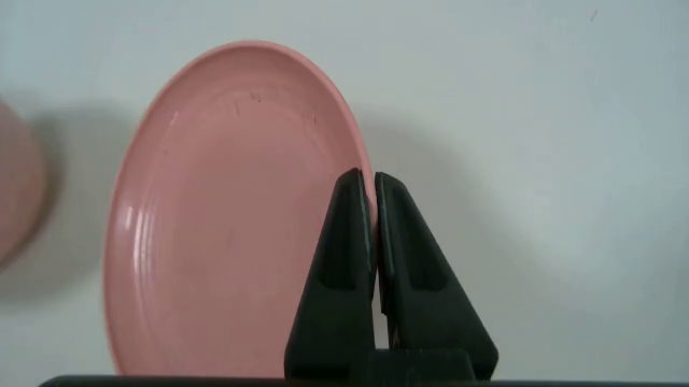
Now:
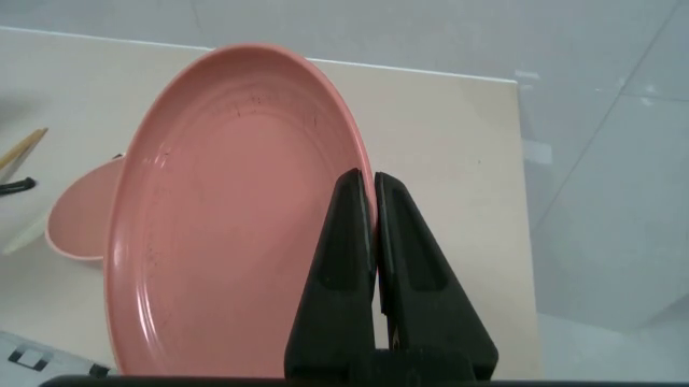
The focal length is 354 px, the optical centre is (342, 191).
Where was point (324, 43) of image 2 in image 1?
out of view
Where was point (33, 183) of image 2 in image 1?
out of view
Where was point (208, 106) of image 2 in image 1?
moved
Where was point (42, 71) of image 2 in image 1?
out of view
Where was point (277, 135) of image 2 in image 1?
moved
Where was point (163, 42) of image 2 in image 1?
out of view
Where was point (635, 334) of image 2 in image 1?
out of view
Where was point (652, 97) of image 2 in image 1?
out of view
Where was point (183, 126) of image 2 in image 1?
moved
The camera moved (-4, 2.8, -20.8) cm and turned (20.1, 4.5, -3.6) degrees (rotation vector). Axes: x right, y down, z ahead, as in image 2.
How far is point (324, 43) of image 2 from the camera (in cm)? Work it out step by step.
In image 1: out of view, so can't triangulate
Depth by eye: about 65.5 cm
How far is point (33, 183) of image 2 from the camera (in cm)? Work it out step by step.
In image 1: out of view, so can't triangulate
Depth by eye: about 49.0 cm
